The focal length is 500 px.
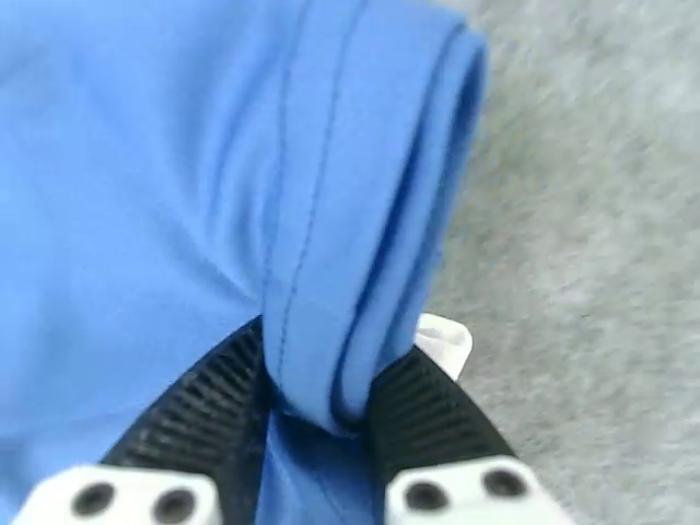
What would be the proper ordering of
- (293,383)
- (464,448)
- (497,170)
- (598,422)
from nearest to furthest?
(464,448) → (293,383) → (497,170) → (598,422)

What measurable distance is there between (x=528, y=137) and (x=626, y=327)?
70 millimetres

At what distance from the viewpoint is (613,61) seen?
125 millimetres

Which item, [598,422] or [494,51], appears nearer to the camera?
[494,51]

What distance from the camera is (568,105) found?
5.09 inches

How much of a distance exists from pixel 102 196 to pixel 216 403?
7.1 centimetres

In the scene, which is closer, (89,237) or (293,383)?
(293,383)

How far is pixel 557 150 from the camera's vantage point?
0.439 feet

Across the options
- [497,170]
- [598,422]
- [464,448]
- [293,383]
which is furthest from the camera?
[598,422]

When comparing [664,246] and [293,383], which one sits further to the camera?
[664,246]

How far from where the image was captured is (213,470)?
0.265 ft

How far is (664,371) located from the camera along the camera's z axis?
0.161 m

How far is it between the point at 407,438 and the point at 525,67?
0.094 meters

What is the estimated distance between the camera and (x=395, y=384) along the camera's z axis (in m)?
0.104

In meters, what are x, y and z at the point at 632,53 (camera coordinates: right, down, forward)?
(0.072, -0.050, 0.124)

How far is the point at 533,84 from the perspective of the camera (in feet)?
0.418

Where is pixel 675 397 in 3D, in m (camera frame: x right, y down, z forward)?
(0.109, 0.047, 0.164)

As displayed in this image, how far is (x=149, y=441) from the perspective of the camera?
0.085m

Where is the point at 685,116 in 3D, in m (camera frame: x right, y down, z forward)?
(0.089, -0.036, 0.130)

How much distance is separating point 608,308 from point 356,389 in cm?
9.1

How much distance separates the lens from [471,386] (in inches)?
6.47

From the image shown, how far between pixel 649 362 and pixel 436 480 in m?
0.118

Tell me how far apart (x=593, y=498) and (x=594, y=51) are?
6.05 inches
